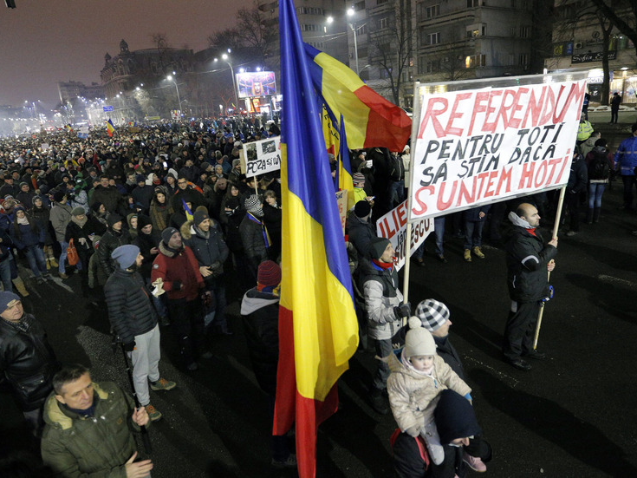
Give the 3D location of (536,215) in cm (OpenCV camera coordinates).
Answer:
(242, -26, 481)

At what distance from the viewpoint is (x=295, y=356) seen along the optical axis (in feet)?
10.2

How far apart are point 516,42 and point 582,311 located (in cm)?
5404

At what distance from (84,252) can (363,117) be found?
22.4ft

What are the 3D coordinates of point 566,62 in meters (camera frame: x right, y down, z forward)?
(27.42, -19.67, 48.13)

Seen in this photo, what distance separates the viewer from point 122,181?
51.7 feet

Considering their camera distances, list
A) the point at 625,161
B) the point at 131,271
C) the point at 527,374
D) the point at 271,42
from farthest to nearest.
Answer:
1. the point at 271,42
2. the point at 625,161
3. the point at 527,374
4. the point at 131,271

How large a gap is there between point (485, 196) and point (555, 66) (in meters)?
55.4

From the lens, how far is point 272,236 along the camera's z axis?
7776 mm

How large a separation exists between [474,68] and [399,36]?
9341mm

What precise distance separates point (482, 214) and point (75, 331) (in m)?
7.83

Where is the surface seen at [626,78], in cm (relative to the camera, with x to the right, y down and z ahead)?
(2962, -1558, 4245)

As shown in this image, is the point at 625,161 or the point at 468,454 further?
the point at 625,161

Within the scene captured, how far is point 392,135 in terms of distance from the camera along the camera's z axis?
14.9 ft

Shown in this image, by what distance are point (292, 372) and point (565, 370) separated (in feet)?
12.2

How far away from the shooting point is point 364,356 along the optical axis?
5.65 metres

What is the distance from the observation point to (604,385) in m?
4.89

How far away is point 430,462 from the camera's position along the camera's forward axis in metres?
3.07

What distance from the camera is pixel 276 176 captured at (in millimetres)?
12217

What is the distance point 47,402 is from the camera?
2.54 metres

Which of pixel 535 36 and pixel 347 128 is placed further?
pixel 535 36

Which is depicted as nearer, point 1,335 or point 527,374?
point 1,335

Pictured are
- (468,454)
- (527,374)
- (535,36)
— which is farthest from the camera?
(535,36)
